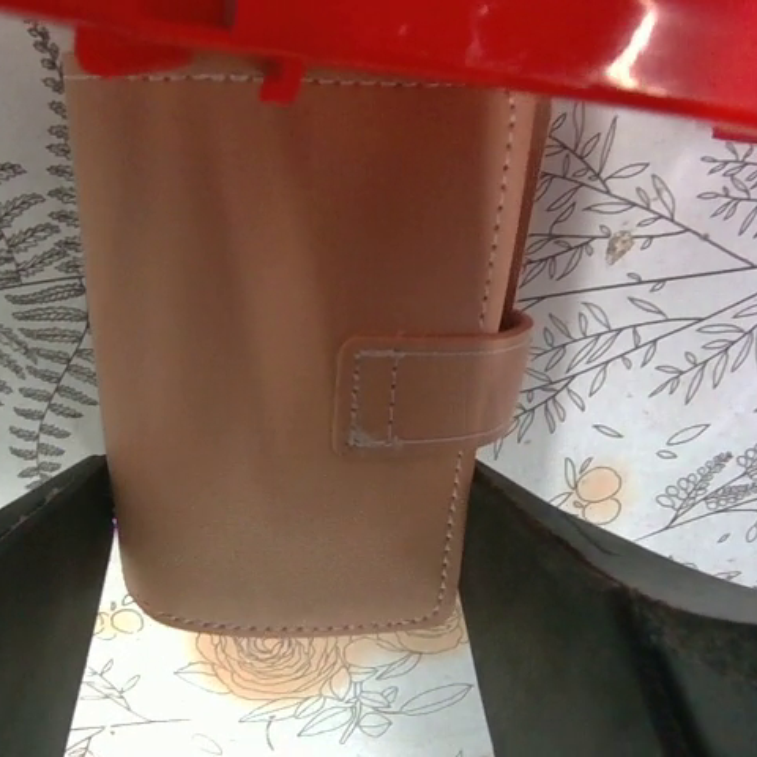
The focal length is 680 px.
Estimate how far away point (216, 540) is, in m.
0.126
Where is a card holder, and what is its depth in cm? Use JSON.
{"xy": [302, 227], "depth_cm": 10.2}
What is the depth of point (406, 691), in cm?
18.4
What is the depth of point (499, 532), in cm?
11.2
